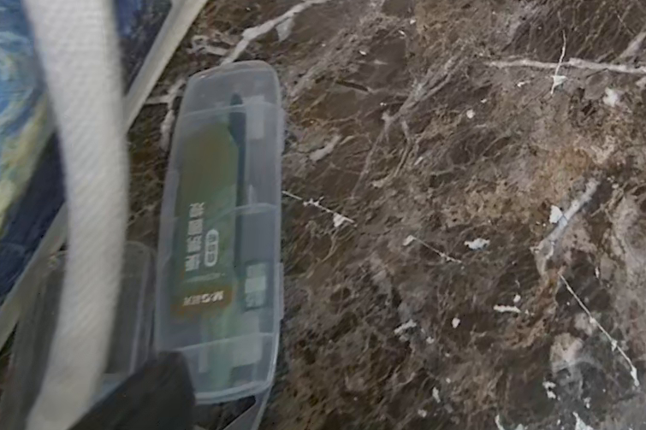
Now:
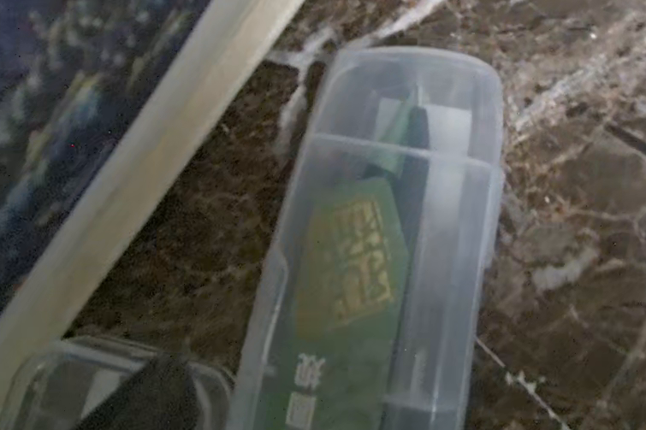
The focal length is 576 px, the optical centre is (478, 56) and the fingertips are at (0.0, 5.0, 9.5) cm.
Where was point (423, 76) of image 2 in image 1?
[237, 83]
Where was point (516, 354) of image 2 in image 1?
[306, 192]
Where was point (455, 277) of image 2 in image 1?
[266, 157]
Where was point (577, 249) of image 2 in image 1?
[330, 138]
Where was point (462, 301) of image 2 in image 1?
[271, 166]
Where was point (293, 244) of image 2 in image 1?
[178, 164]
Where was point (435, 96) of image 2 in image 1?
[245, 92]
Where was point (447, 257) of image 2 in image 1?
[261, 149]
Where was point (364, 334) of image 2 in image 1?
[221, 188]
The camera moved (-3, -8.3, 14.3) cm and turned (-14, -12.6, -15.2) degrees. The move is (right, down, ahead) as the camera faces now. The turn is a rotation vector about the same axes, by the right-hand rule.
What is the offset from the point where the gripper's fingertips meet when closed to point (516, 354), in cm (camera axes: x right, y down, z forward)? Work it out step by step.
Same point in image 1: (306, 192)
Lens distortion: small
Without the rotation = (306, 192) rotated by (14, 12.6, 15.2) degrees = (429, 17)
Parallax in y = 17 - 354 = -337 px
Pixels from centre = 17 - 56 = -39 px
Depth = (focal length * move down - pixels from centre * move ahead) / parallax = (576 * (-8.3) - (-39) * 14.3) / (-337) = (-4780.8 - (-557.7)) / (-337) = -4223.1 / (-337) = 12.5 cm
Right of the camera: about 0.8 cm
Down from the camera: about 6.1 cm
From the fingertips = (right, down, depth) - fingertips = (0.8, 6.1, 12.5) - (0.0, 5.0, 9.5) = (0.8, 1.1, 3.0) cm
Would closing now pinch that exact spot? no
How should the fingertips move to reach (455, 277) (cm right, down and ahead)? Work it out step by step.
Same point in image 1: (266, 157)
Lens distortion: small
Without the rotation = (266, 157) rotated by (14, 12.6, 15.2) degrees = (401, -25)
Parallax in y = -25 - 277 = -302 px
Pixels from centre = -25 - 56 = -81 px
Depth = (focal length * move down - pixels from centre * move ahead) / parallax = (576 * (-8.3) - (-81) * 14.3) / (-302) = (-4780.8 - (-1158.3)) / (-302) = -3622.5 / (-302) = 12.0 cm
Right of the camera: about -0.5 cm
Down from the camera: about 4.3 cm
From the fingertips = (right, down, depth) - fingertips = (-0.5, 4.3, 12.0) - (0.0, 5.0, 9.5) = (-0.5, -0.7, 2.5) cm
Would closing now pinch that exact spot? no
